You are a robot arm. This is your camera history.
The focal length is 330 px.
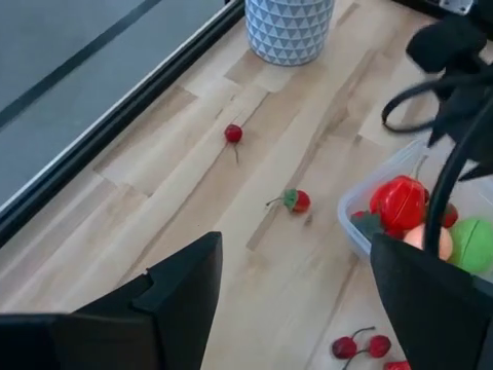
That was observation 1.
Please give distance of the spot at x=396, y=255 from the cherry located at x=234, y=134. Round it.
37 cm
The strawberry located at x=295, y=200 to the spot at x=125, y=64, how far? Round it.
163 cm
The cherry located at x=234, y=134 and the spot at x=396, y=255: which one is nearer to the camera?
the spot at x=396, y=255
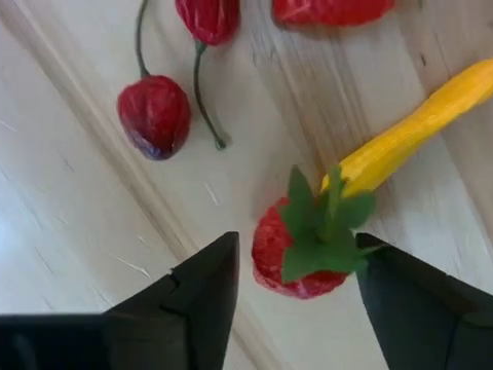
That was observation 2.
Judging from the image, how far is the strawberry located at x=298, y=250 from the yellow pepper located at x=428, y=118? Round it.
6 cm
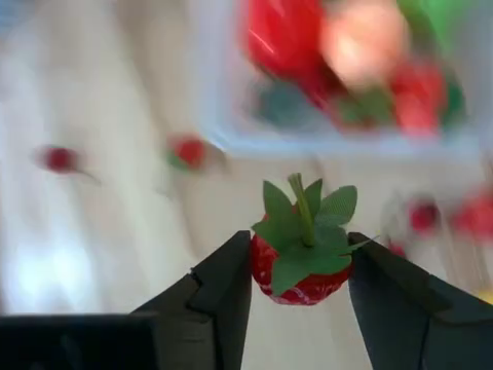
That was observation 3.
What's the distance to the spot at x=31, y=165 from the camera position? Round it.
32 cm
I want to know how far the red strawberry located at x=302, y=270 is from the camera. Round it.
9 cm
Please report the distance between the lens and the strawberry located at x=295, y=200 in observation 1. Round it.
39 cm
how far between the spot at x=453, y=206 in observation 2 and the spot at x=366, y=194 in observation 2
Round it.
4 cm
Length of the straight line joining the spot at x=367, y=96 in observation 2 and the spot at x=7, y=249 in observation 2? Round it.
14 cm
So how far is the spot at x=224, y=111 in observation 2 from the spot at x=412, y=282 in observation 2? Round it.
7 cm
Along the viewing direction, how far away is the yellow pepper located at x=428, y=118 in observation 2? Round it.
10 cm
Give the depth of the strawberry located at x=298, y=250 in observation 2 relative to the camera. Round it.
9 cm
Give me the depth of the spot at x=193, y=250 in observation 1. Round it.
9 cm
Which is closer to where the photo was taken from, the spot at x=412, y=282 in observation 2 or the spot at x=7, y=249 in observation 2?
the spot at x=412, y=282 in observation 2
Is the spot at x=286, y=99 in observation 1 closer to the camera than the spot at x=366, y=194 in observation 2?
no
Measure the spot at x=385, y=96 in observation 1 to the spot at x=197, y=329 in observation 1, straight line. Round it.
50 cm
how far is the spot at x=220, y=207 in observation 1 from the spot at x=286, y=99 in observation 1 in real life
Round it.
20 cm
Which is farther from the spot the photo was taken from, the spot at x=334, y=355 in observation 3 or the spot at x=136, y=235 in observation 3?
the spot at x=136, y=235 in observation 3
